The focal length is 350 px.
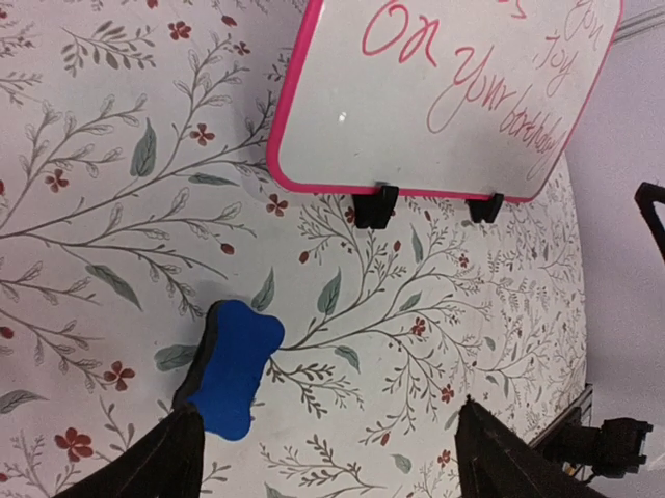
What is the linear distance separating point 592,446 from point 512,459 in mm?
517

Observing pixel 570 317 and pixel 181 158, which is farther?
pixel 570 317

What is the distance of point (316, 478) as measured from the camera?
196 mm

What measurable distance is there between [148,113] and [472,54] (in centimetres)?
20.2

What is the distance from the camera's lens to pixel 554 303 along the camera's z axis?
0.45 metres

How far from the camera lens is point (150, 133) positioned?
17.3 cm

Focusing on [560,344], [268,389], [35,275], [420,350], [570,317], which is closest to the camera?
[35,275]

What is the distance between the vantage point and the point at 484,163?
0.902 ft

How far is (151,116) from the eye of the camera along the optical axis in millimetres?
174

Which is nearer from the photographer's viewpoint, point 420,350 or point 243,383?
point 243,383

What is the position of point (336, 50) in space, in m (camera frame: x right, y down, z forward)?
(0.003, -0.094, 0.154)

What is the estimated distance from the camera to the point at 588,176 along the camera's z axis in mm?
597

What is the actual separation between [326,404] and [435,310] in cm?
12.4

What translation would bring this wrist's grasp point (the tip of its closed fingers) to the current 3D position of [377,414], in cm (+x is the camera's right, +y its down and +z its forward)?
(3.4, 7.0, 13.9)

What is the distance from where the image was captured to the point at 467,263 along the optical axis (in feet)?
1.05

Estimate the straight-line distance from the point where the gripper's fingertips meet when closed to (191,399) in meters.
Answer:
0.09

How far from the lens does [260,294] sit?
0.651 feet

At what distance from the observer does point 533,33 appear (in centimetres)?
20.6

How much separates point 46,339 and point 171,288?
72mm

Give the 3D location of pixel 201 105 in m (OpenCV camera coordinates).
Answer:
(-0.077, -0.084, 0.193)

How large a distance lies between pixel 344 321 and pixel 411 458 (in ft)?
0.44

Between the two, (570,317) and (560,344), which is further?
(570,317)

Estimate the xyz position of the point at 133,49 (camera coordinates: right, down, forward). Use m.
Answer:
(-0.119, -0.119, 0.170)

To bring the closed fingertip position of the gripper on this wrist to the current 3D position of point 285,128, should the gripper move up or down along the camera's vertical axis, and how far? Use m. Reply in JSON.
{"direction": "up", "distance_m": 0.110}

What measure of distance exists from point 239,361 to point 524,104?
11.30 inches

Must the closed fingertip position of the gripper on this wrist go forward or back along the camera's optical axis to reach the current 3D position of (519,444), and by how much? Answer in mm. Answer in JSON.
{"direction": "back", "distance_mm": 27}

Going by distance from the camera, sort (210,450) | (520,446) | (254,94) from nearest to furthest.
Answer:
(520,446) → (210,450) → (254,94)
